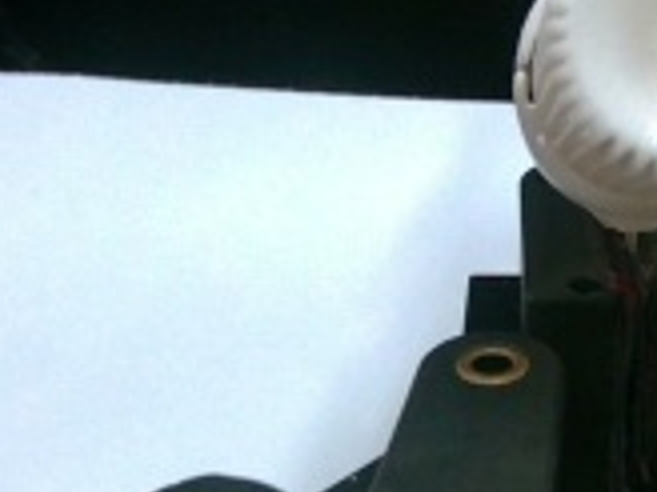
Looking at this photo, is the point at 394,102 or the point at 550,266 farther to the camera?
the point at 394,102

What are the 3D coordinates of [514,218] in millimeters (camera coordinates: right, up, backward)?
(101, 15, -464)

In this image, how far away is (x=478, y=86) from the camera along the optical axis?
121.5cm

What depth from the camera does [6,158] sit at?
0.591 meters

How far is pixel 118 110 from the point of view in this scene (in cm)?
62.6

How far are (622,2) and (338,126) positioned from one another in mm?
508

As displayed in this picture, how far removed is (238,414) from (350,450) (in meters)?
0.054

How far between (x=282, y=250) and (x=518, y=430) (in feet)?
1.345

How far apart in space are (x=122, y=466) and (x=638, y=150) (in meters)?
0.337

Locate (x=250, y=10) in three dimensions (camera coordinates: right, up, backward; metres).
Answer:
(-0.108, 0.344, -1.301)

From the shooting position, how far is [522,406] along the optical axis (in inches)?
2.70

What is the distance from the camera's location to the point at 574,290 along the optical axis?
8.0 cm

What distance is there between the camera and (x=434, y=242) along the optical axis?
45.8cm

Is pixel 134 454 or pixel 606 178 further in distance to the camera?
pixel 134 454

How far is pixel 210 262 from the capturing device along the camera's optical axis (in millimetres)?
475

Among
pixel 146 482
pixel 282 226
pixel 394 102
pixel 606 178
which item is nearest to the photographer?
pixel 606 178

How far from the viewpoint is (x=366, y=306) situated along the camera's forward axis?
427 millimetres

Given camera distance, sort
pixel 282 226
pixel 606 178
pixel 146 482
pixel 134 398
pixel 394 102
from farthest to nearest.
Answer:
pixel 394 102 → pixel 282 226 → pixel 134 398 → pixel 146 482 → pixel 606 178

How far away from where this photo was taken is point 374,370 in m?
0.392

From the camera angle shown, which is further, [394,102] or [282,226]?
[394,102]

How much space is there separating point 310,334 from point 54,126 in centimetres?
28.9

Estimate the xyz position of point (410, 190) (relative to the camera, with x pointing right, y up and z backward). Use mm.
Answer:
(48, 32, -500)
